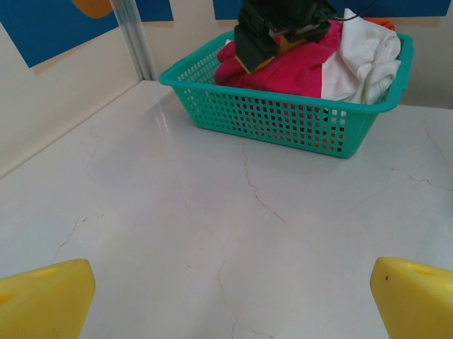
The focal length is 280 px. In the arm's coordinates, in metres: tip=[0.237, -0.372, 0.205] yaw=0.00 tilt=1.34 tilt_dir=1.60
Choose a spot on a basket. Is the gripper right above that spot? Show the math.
Basket: at (282, 116)
Where the gripper would land: below the image
Error right in the image: about 0.061 m
Error up in the image: about 0.297 m
Image right, in the arm's axes = (cos(yaw), sin(yaw)) = (cos(0.00), sin(0.00)) = (1.000, 0.000)
Image up, in the arm's axes = (-sin(yaw), cos(yaw)) = (0.000, 1.000)
Move = error right * image right + error up * image up = 0.061 * (1.000, 0.000) + 0.297 * (0.000, 1.000) = (0.061, 0.297) m
Goal = tip + move = (0.237, -0.372) + (0.061, 0.297) = (0.298, -0.075) m
Distance to move = sqrt(0.061^2 + 0.297^2) = 0.303 m
Lined up (within 0.02 m)? 0.303 >= 0.02, so no
